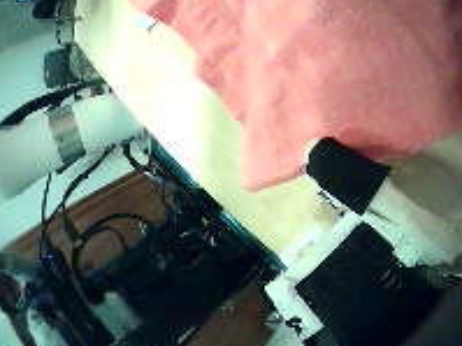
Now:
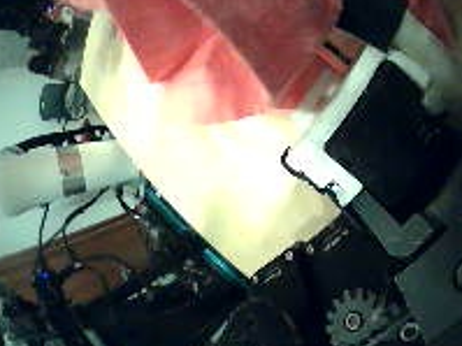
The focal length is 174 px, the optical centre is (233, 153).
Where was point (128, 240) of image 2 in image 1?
[146, 195]
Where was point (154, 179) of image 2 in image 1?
[157, 135]
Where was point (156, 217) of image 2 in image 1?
[168, 174]
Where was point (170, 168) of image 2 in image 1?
[174, 120]
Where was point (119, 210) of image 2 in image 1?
[130, 167]
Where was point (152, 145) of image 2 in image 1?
[150, 93]
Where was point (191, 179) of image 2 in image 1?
[200, 133]
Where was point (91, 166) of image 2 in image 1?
[91, 128]
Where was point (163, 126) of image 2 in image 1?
[161, 67]
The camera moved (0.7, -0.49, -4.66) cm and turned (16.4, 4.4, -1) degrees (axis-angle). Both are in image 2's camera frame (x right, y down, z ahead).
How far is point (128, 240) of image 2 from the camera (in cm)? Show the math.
Same point in image 1: (146, 195)
Lens distortion: too large to triangulate
Depth ≈ 126.9 cm
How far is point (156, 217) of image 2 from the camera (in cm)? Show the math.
Same point in image 1: (168, 174)
Lens distortion: too large to triangulate
Depth ≈ 35.9 cm
